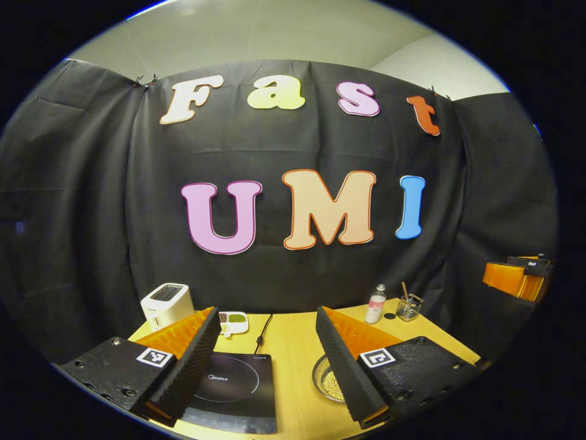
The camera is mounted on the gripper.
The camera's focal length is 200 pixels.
- which one closer to camera, the point at (x=141, y=126) or the point at (x=169, y=307)? Tell me briefly.
- The point at (x=169, y=307) is closer to the camera.
- dist the point at (x=132, y=305) to the point at (x=169, y=307)? Answer in inches. Tell me briefly.
- Roughly 14.9 inches in a straight line.
- When you look at this photo, can you tell me which of the two, the point at (x=213, y=359) or the point at (x=430, y=215), is positioned farther away from the camera that took it? Tell me briefly.
- The point at (x=430, y=215).
